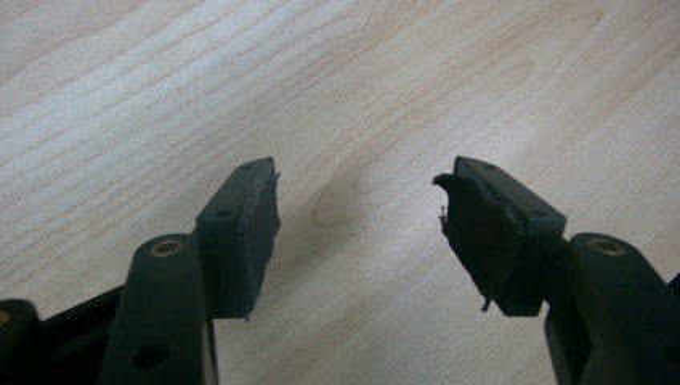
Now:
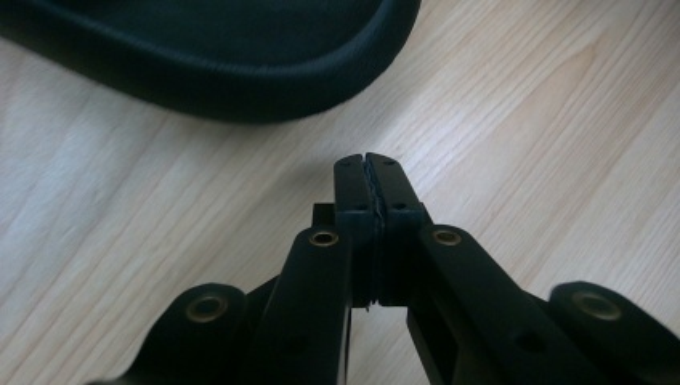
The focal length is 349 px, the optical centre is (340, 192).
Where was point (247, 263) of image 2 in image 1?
out of view
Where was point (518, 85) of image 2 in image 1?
out of view
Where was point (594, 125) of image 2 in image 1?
out of view
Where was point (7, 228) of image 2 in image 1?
out of view
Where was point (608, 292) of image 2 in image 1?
on the gripper
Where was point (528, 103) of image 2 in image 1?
out of view
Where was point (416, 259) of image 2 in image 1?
on the gripper
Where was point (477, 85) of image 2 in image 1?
out of view
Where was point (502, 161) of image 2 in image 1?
out of view
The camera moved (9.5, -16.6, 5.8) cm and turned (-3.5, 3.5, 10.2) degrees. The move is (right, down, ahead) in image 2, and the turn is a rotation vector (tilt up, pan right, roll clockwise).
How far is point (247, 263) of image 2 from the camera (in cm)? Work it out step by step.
Same point in image 1: out of view, so can't triangulate
Depth ~ 10.8 cm
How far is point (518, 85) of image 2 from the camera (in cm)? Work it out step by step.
Same point in image 1: out of view, so can't triangulate
Depth ~ 13.0 cm
